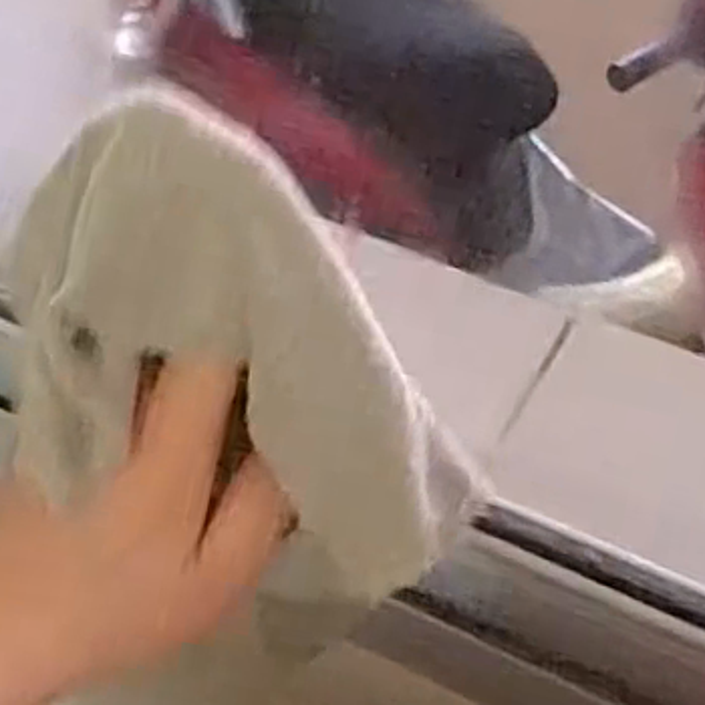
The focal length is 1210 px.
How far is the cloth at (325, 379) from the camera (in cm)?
33.8
